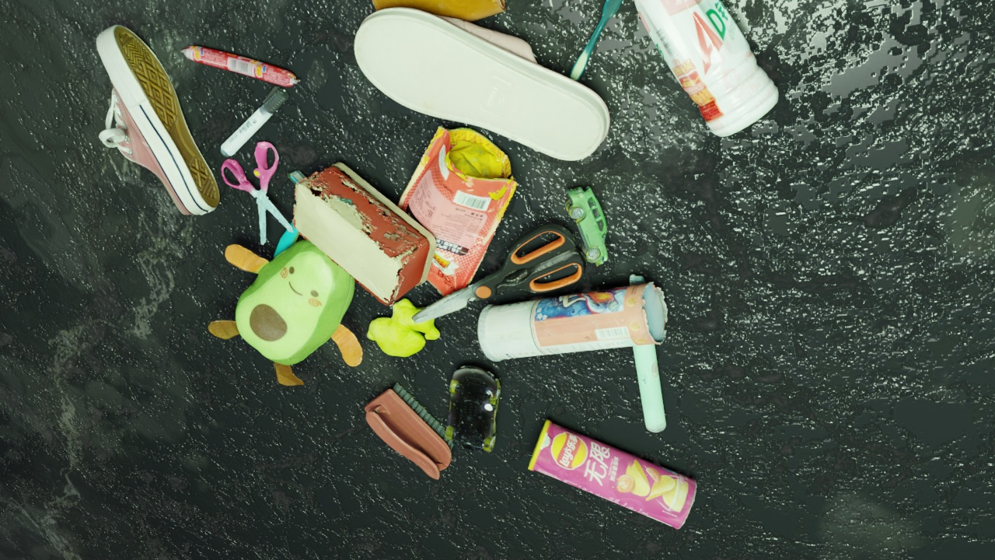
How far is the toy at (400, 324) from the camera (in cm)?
95.5
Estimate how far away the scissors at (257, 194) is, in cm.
90.4
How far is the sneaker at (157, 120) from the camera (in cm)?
87.0
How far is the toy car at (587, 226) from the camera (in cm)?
78.5
